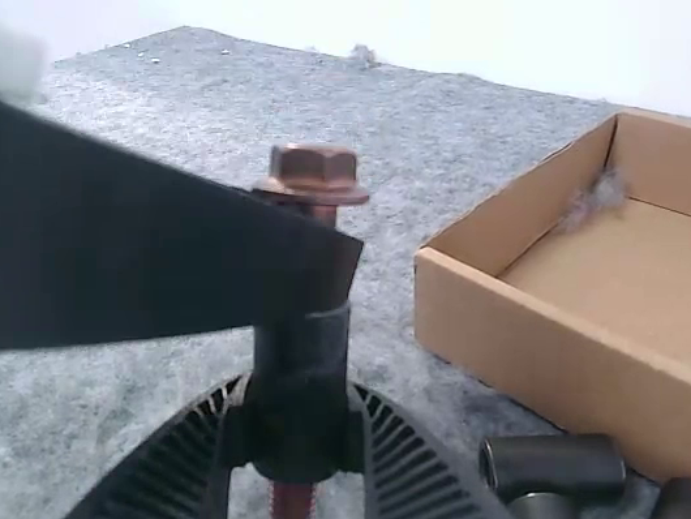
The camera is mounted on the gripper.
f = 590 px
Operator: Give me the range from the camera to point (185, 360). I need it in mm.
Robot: 220 mm.
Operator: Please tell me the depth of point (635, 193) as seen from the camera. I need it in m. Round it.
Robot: 0.28 m.
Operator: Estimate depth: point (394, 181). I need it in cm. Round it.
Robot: 33 cm.
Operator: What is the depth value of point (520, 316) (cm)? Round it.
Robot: 17 cm.
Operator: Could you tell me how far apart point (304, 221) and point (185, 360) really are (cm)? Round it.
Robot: 14 cm.
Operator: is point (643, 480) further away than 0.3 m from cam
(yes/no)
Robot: No.
